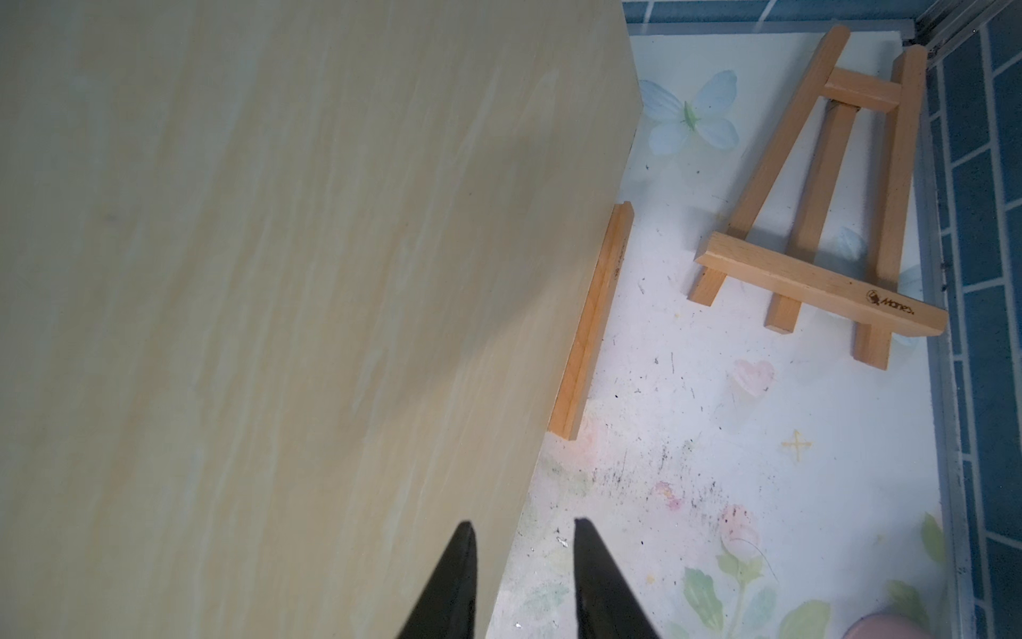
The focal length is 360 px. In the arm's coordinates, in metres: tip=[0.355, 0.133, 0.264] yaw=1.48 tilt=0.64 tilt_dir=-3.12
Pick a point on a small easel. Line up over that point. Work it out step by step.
Small easel: at (818, 210)
Spot straight below the gripper: (539, 436)
Gap right in the image ≈ 0.266 m
Gap up in the image ≈ 0.200 m
Image right, in the arm's axes = (cos(yaw), sin(yaw)) = (cos(1.48), sin(1.48)) = (0.091, 0.996)
Image up, in the arm's axes = (-sin(yaw), cos(yaw)) = (-0.996, 0.091)
Move = gap right × image right + gap up × image up = 0.266 × (0.091, 0.996) + 0.200 × (-0.996, 0.091) = (-0.175, 0.283) m
New position = tip + move = (0.355, 0.133) + (-0.175, 0.283) = (0.180, 0.416) m
Distance to move = √((-0.175)² + 0.283²) = 0.333 m
Lined up before the move (within 0.02 m)? 0.333 ≥ 0.02, so no
